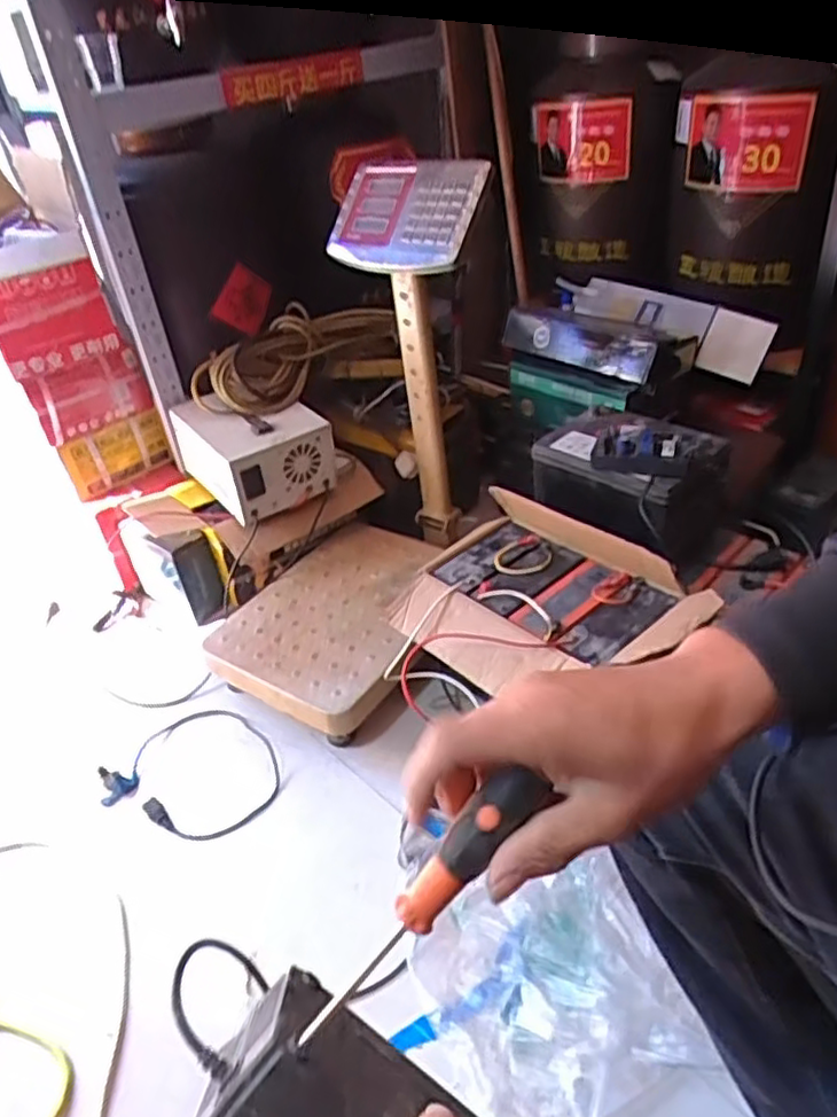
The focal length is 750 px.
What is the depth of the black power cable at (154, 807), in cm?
112.5
